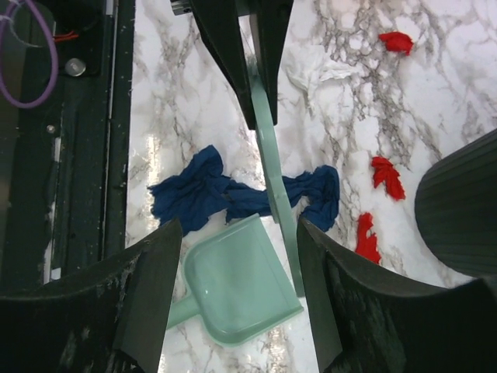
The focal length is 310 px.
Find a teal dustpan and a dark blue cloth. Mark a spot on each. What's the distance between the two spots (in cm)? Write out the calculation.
Teal dustpan: pixel (241, 291), depth ~ 40.8 cm
Dark blue cloth: pixel (190, 196), depth ~ 42.0 cm
Difference across the image ~ 14.5 cm
Depth difference = 42.0 - 40.8 = 1.2 cm
Straight-line distance = sqrt(difference across the image**2 + depth difference**2) = sqrt(14.5**2 + 1.2**2) = 14.5 cm
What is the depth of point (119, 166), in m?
0.440
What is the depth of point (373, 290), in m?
0.066
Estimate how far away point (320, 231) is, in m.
0.127
